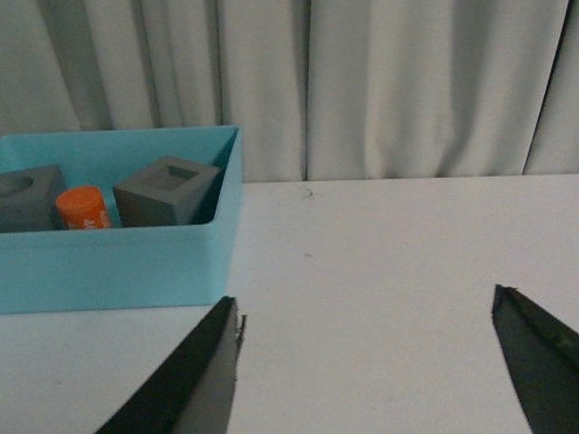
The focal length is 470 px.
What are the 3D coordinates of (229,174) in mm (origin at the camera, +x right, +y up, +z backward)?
(-64, 46, -507)

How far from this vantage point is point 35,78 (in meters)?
0.604

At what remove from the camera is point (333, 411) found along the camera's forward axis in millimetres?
376

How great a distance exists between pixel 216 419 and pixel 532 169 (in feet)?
2.313

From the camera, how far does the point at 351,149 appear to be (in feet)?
2.150

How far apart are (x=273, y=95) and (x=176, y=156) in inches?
6.08

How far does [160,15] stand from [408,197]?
15.56 inches

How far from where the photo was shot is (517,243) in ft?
1.788

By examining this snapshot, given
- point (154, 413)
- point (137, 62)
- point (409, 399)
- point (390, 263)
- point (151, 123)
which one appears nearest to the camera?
point (154, 413)

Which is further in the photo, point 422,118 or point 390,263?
point 422,118

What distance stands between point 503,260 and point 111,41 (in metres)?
0.533

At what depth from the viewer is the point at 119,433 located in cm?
6.6

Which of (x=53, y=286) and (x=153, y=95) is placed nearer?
(x=53, y=286)

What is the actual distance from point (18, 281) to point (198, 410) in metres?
0.447

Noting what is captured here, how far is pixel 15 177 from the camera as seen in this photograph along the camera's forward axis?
1.828 ft

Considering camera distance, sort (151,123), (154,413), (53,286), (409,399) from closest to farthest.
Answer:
1. (154,413)
2. (409,399)
3. (53,286)
4. (151,123)

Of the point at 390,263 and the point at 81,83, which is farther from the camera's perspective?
the point at 81,83

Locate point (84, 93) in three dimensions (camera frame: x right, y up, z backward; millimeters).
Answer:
(-279, 170, -637)

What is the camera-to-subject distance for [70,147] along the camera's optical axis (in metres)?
0.631

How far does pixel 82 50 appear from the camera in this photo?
60.3cm

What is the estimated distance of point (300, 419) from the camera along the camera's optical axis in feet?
1.221

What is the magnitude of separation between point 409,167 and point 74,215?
1.476ft

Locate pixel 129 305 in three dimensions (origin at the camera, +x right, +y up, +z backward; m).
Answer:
(-0.160, -0.089, -0.475)
